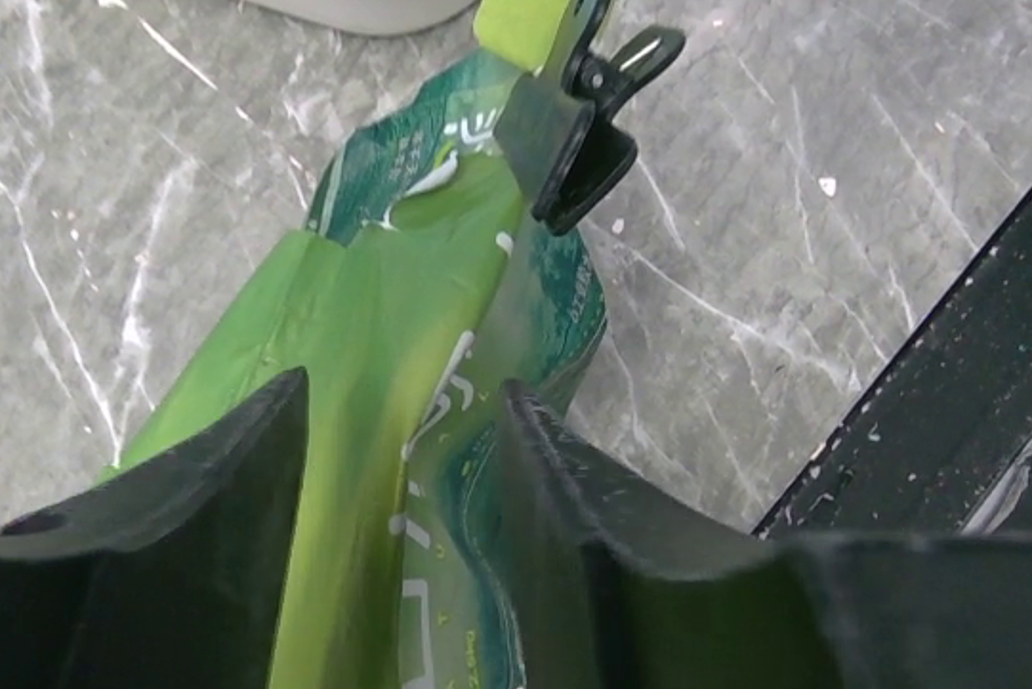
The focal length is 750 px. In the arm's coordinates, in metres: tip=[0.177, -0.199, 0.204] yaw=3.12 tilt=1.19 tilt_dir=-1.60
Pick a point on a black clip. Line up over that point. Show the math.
Black clip: at (569, 155)
Where the gripper would land: (406, 408)
Gap right in the picture: about 0.034 m
Gap up in the picture: about 0.047 m
Picture right, in the arm's axes = (cos(yaw), sin(yaw)) = (cos(3.12), sin(3.12)) = (-1.000, 0.022)
Picture up, in the arm's axes = (-sin(yaw), cos(yaw)) = (-0.022, -1.000)
Move = gap right * picture right + gap up * picture up = 0.034 * (-1.000, 0.022) + 0.047 * (-0.022, -1.000) = (-0.035, -0.046) m
Goal = tip + move = (0.177, -0.199) + (-0.035, -0.046) = (0.142, -0.245) m
Distance to move = sqrt((-0.035)^2 + (-0.046)^2) = 0.058 m
Lined up to begin with (within 0.02 m)? 0.058 >= 0.02, so no
